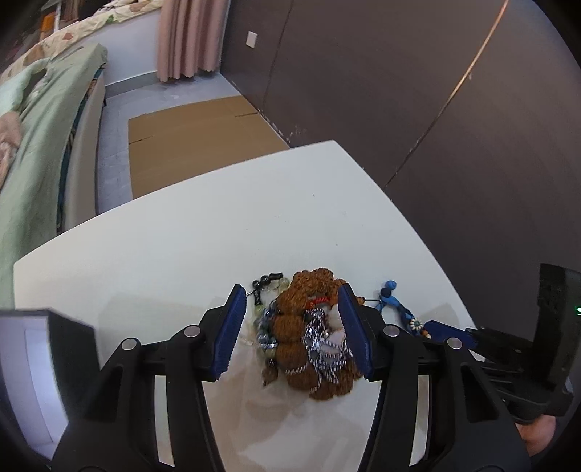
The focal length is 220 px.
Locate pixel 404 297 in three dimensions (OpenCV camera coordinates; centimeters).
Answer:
(11.2, 6.4, 19.4)

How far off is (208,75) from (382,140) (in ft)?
4.52

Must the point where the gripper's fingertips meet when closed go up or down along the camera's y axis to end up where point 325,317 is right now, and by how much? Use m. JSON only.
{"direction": "down", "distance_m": 0.022}

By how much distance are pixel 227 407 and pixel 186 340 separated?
97 mm

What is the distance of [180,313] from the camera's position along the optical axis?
14.2 cm

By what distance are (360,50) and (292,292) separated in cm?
72.8

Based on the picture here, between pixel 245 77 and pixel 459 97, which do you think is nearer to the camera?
pixel 459 97

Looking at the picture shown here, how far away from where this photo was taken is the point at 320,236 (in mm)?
207

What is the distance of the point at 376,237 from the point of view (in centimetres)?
22.3

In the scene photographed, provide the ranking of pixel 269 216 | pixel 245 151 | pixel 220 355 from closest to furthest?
pixel 220 355 → pixel 269 216 → pixel 245 151

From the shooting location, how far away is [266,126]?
3.333 ft

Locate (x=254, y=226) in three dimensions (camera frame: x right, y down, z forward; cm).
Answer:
(-3.2, -0.6, 19.5)

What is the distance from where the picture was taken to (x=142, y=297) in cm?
13.7

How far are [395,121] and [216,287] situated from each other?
2.040 feet

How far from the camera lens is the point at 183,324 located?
138 mm

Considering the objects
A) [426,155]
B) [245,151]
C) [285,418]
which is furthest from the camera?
[245,151]

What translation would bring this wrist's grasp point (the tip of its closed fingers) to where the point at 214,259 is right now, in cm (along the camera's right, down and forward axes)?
(-6.1, -1.4, 3.9)

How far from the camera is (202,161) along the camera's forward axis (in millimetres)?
810

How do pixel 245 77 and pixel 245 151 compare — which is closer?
pixel 245 151

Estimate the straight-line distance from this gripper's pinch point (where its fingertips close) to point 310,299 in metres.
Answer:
0.02

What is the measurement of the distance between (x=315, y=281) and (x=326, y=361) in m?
0.06

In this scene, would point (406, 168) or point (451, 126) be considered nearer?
point (451, 126)

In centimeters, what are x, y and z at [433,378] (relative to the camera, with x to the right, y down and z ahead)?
(5.0, 5.2, 5.4)

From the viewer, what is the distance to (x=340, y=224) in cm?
22.0

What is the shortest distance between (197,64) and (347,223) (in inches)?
60.62

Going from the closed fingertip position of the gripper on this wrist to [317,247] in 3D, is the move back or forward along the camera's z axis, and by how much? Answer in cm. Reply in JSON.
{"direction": "forward", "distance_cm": 6.9}

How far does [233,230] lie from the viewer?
0.19m
